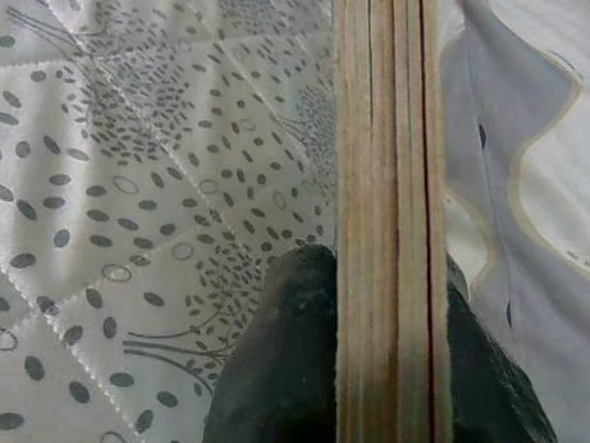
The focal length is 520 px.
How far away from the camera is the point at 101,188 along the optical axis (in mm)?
220

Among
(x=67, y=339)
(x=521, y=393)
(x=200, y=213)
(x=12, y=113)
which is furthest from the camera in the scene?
(x=200, y=213)

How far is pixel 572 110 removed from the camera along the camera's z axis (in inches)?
14.51

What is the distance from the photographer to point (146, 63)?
27.7cm

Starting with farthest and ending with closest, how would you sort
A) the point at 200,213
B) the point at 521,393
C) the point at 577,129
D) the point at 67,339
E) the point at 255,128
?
the point at 577,129
the point at 255,128
the point at 200,213
the point at 67,339
the point at 521,393

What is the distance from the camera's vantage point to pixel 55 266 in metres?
0.19

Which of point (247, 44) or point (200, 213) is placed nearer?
point (200, 213)

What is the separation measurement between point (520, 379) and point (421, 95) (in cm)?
4.3

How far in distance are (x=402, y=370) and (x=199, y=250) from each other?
0.613ft

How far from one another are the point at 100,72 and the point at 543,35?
0.36 meters

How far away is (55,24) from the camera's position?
0.25 metres

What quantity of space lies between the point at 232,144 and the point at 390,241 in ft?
0.77

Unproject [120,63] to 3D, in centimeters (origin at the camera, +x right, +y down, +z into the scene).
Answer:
(-8.6, -7.9, 26.4)

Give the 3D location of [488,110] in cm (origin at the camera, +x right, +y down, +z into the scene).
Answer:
(15.3, -8.8, 40.5)

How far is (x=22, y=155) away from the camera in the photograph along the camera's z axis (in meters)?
0.21

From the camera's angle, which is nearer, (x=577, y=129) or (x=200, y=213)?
(x=200, y=213)

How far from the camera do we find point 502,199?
14.46 inches

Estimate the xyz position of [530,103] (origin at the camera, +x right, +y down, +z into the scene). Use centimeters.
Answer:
(18.0, -9.0, 38.7)

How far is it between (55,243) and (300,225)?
13.5 centimetres

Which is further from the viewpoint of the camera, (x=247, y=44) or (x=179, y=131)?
(x=247, y=44)

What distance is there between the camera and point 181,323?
213 millimetres

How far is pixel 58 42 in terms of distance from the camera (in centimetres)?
24.5

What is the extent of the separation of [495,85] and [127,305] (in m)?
0.34
